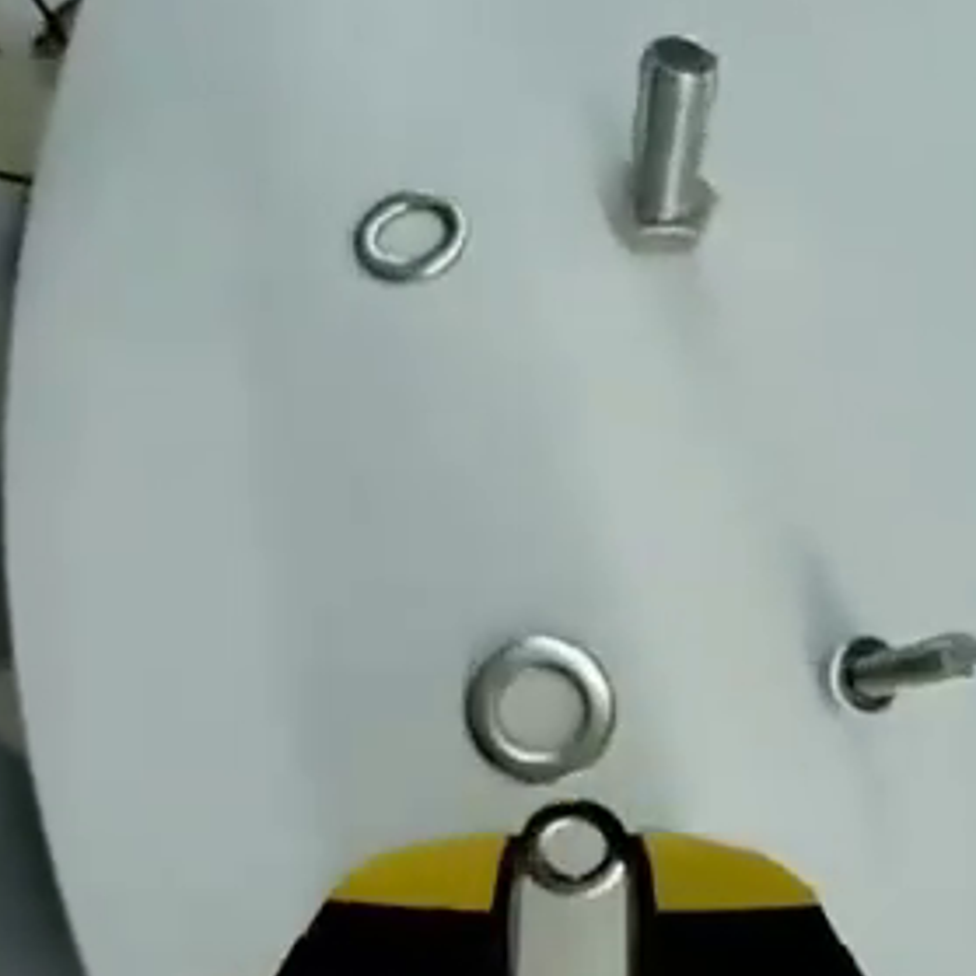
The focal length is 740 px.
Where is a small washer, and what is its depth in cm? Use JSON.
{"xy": [522, 655], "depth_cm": 17.6}
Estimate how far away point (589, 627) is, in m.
0.178
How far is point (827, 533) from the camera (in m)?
0.181
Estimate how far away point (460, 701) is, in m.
0.174
